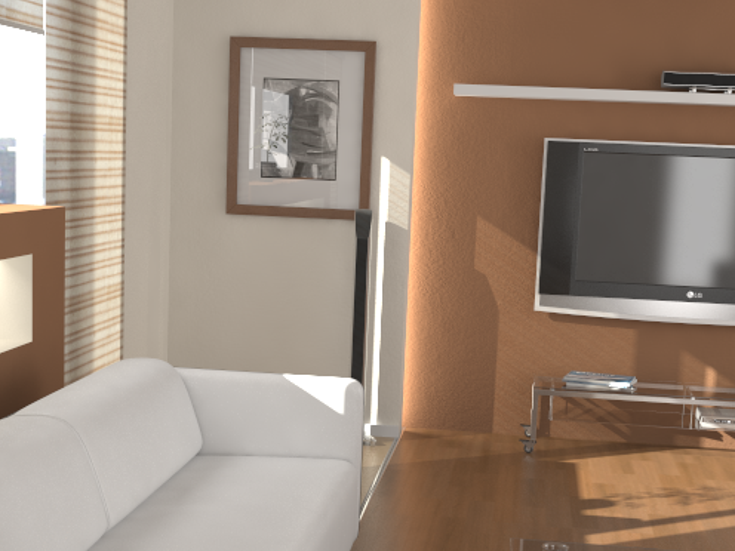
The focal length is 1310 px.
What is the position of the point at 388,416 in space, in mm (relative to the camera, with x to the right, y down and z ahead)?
(111, 730, 6741)

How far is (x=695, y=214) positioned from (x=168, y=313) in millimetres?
2740

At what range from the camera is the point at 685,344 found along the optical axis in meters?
6.77

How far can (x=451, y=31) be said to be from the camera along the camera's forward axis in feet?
22.2

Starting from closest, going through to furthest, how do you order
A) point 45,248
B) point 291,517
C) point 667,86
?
point 291,517
point 45,248
point 667,86

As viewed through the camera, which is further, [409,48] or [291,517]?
[409,48]

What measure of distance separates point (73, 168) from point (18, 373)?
1041 millimetres

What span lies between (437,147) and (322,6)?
3.02ft

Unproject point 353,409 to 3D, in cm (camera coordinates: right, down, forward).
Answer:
(-5, 47, 460)

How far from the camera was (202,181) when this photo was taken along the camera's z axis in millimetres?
6755

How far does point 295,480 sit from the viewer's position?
4.27 metres

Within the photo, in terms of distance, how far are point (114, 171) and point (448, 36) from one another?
76.9 inches

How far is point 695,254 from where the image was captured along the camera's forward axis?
6.63 metres

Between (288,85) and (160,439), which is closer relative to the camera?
(160,439)

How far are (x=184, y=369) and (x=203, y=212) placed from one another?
220 centimetres

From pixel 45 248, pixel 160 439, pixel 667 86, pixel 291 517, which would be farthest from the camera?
pixel 667 86

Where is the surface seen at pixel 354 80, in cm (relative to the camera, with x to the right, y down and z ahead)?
(-6, -97, 661)

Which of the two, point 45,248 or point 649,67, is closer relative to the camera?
point 45,248

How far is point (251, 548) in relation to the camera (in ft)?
11.5

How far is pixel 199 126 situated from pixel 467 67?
1399 millimetres

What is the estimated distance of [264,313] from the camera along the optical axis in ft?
22.2

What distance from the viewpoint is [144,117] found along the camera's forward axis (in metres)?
6.29

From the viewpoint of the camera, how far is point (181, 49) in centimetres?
671
